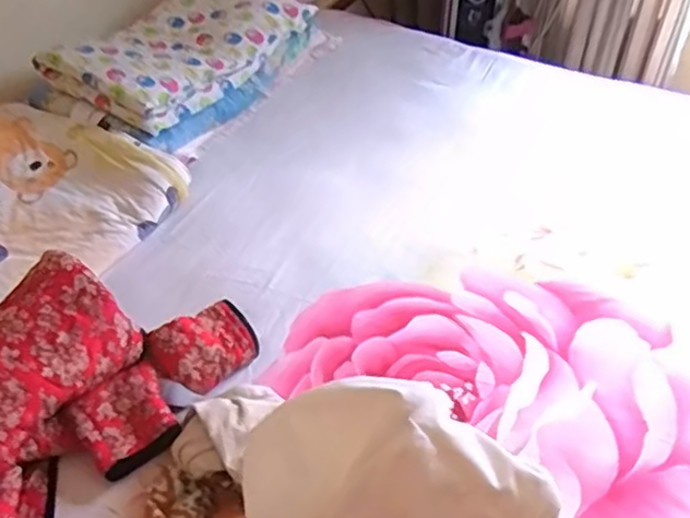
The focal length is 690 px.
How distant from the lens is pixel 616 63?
2084mm

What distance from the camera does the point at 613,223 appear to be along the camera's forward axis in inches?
50.03

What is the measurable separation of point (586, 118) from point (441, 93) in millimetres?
323

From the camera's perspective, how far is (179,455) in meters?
0.882

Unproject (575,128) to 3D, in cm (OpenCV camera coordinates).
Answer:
(49.3, -27.8, 152.9)

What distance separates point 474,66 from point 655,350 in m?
0.910

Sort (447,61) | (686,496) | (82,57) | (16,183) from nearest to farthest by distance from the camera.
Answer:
(686,496) → (16,183) → (82,57) → (447,61)

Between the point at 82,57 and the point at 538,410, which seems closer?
the point at 538,410

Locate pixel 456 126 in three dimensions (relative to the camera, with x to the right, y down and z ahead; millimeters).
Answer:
(241, -286, 1532)

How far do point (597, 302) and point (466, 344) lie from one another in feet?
0.799

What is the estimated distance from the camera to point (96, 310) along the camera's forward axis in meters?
0.966

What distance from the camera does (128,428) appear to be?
36.44 inches

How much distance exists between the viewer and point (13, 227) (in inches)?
47.85

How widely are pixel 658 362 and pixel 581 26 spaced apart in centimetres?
133.1

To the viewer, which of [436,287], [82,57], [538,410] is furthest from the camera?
[82,57]

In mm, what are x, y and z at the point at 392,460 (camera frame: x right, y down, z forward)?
(22, 92, 313)

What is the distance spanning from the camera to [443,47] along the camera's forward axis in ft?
5.818

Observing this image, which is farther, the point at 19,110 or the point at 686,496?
the point at 19,110

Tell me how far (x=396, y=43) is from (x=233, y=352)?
42.90 inches

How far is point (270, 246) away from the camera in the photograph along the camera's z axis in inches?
49.14

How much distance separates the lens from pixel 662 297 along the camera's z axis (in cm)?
114.1

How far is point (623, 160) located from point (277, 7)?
0.814 meters

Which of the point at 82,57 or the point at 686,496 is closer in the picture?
the point at 686,496
